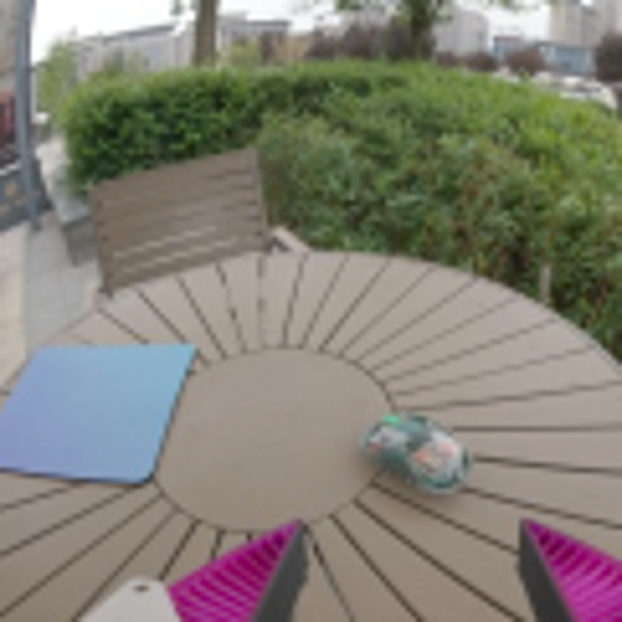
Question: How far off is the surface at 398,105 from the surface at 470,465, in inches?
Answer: Estimated: 122 in.

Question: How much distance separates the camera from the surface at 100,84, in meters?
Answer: Roughly 2.83 m.

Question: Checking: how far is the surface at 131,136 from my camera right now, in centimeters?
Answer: Maybe 306 cm.

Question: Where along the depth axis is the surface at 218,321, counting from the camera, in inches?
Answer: 23 in, roughly.

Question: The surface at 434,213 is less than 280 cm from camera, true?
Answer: yes

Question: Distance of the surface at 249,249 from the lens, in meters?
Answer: The surface at 249,249 sits about 1.22 m away.

